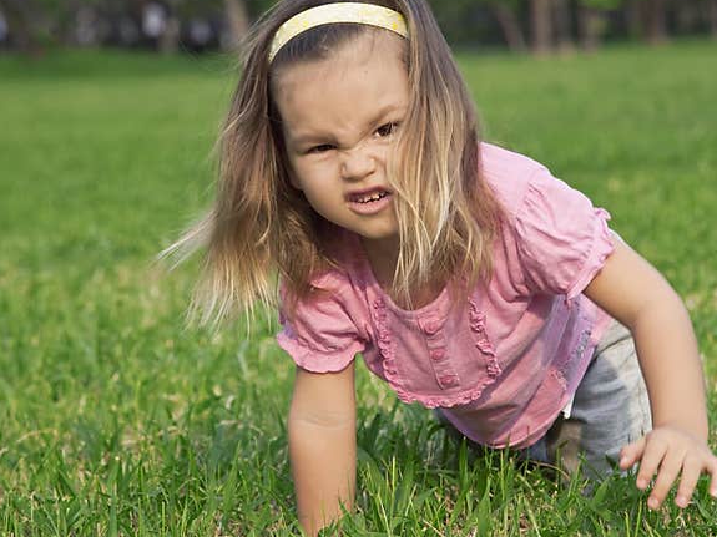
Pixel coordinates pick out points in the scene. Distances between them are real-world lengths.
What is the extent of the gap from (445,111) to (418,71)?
9 cm

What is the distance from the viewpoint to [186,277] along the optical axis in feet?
18.7

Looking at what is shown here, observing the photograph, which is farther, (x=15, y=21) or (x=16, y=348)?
(x=15, y=21)

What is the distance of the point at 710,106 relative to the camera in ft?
46.7

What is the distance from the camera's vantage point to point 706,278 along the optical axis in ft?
15.7

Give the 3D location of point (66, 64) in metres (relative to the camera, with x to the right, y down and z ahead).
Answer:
(-9.82, -6.89, 41.38)

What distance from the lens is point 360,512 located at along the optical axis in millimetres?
2641

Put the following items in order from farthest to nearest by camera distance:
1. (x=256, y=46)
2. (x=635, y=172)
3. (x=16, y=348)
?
(x=635, y=172) > (x=16, y=348) > (x=256, y=46)

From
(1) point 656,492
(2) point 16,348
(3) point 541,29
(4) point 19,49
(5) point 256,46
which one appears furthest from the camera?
(4) point 19,49

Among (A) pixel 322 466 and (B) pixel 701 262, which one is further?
(B) pixel 701 262

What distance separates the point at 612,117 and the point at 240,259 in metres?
11.1

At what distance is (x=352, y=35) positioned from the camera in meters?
2.29

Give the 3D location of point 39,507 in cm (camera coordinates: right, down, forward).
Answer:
(-72, 54, 278)

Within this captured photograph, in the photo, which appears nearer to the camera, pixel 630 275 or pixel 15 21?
pixel 630 275

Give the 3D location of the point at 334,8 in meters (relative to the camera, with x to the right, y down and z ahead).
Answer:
(-0.05, -0.50, 2.34)

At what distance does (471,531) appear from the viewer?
2554 millimetres

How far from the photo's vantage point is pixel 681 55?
3333 centimetres

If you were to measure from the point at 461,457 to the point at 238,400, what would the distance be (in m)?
0.97

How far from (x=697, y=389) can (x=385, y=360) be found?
0.71 metres

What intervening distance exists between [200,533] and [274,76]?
0.98m

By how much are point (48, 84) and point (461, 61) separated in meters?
11.3

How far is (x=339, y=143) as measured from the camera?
2.30 meters

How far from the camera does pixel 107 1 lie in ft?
191
